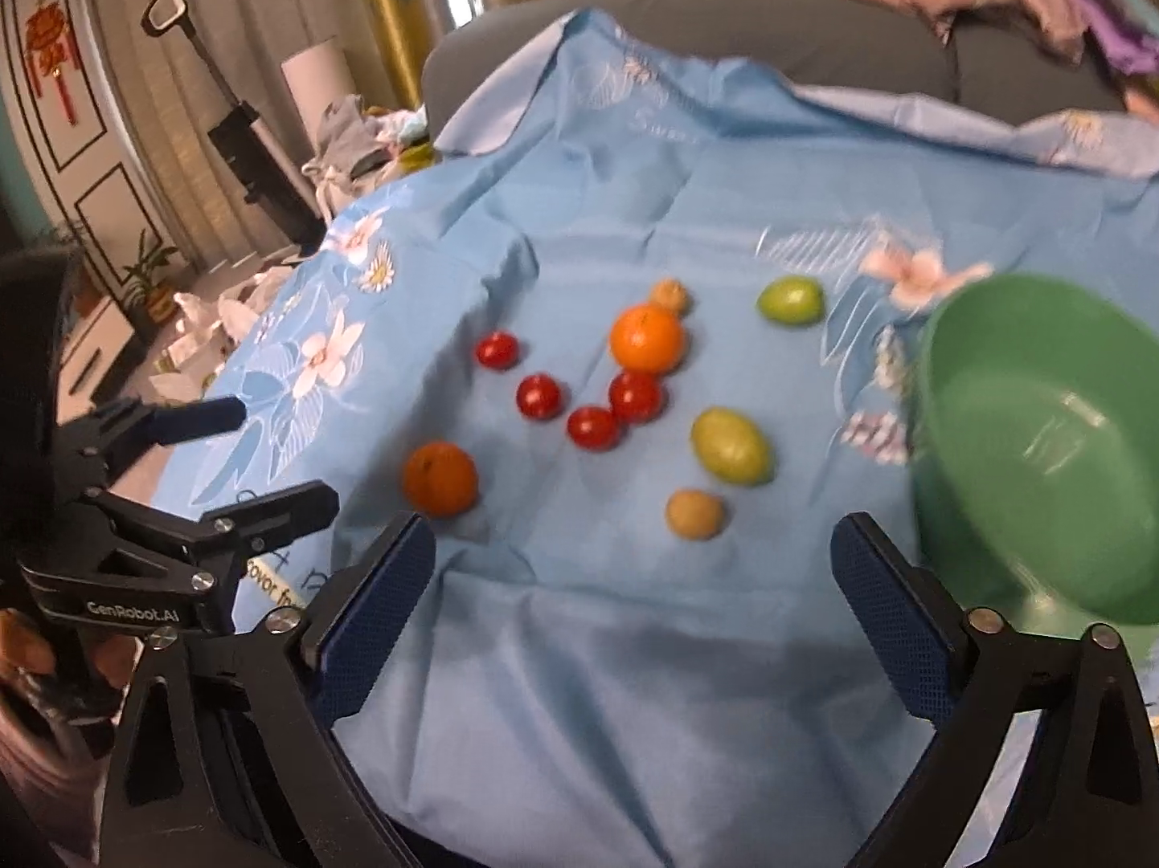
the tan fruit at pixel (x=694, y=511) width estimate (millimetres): 29
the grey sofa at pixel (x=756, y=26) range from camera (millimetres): 489
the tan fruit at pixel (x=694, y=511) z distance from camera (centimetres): 22.2
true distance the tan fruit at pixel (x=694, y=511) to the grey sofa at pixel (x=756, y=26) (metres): 0.577
